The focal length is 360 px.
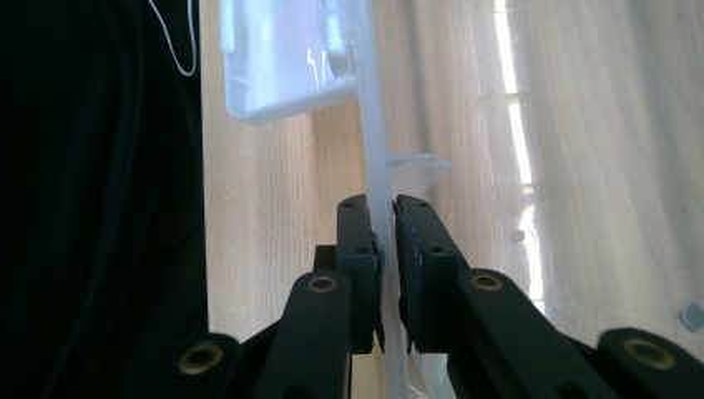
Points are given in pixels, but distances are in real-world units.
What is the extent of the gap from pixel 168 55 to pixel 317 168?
0.160 meters

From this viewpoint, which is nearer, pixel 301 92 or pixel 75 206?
pixel 301 92

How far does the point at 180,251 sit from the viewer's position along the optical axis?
0.228 m

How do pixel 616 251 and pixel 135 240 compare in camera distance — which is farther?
pixel 135 240

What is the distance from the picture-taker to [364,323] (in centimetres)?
7.2

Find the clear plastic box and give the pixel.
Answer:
[376,150]

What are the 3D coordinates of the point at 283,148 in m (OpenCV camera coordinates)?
(-0.035, -0.027, 0.190)

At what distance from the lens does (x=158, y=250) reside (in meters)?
0.217

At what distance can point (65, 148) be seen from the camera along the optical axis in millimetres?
185

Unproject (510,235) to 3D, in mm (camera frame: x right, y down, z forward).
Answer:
(80, 17, 180)

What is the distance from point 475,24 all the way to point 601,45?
68mm

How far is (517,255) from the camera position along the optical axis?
7.05 inches

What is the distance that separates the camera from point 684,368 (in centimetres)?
4.8

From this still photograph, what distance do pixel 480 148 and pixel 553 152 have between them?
0.038 metres

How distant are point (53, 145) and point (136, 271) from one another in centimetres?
7.9

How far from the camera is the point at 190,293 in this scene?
0.236 metres

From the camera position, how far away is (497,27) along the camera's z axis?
19.4cm

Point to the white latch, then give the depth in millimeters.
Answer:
(278,57), 121 millimeters

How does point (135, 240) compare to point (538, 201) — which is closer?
point (538, 201)
